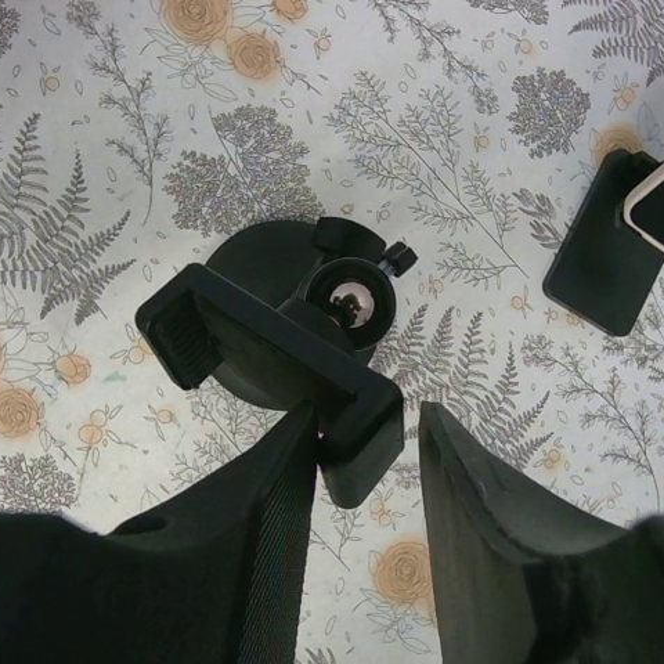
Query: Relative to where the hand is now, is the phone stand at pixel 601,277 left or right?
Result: Right, that's it.
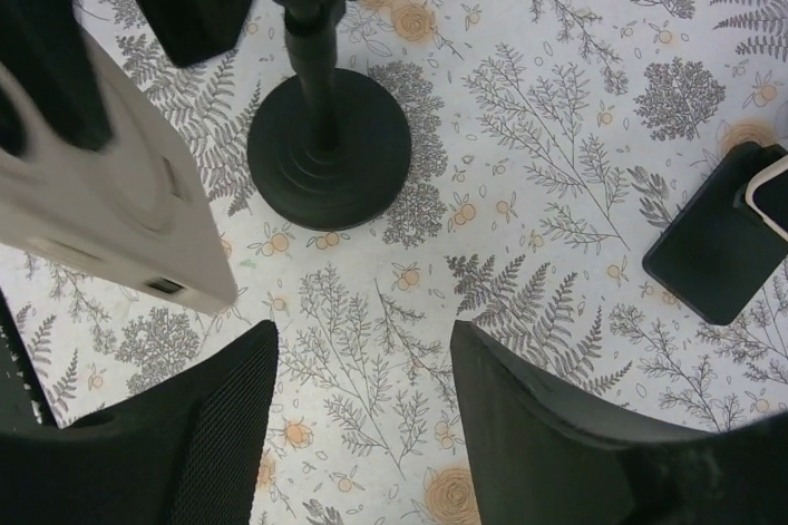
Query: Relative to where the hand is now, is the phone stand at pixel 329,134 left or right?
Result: Left, that's it.
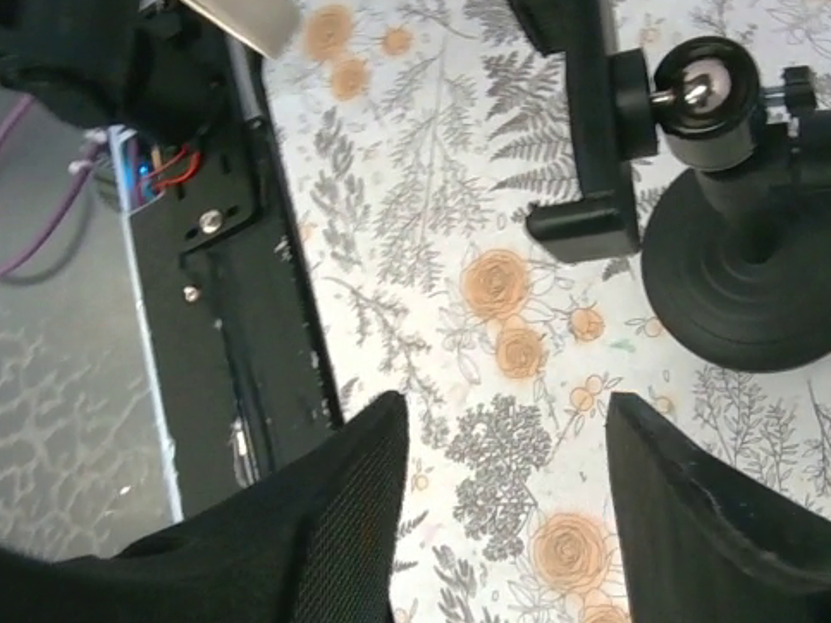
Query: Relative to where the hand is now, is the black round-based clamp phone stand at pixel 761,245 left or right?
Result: Right, that's it.
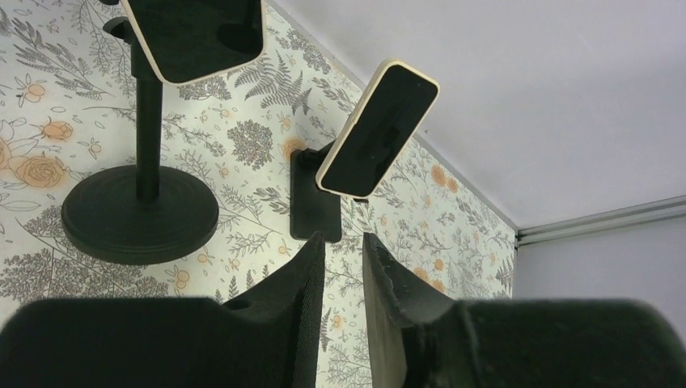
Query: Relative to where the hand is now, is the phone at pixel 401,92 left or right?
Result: Right, that's it.
